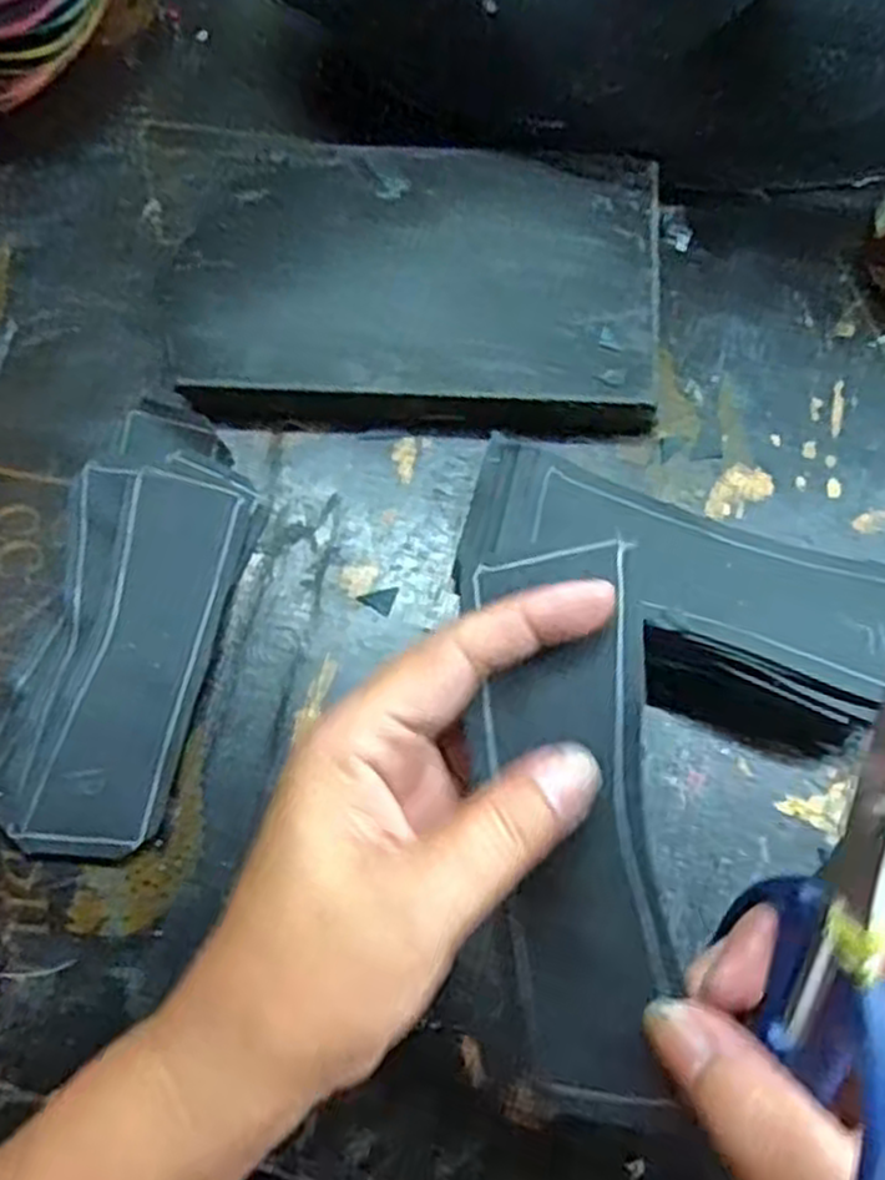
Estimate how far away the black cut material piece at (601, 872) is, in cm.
25.2
